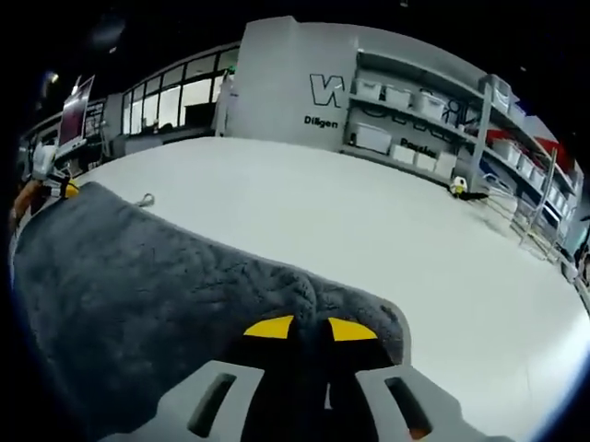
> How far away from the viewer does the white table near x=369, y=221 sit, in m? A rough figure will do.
about 0.27 metres
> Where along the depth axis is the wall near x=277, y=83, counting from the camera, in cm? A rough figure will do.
about 208 centimetres
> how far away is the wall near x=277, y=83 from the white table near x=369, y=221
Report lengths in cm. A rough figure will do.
about 273 centimetres
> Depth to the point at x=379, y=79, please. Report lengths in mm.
about 1770 millimetres
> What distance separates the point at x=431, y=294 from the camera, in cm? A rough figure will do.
about 16 centimetres
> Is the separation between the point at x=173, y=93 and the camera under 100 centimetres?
no
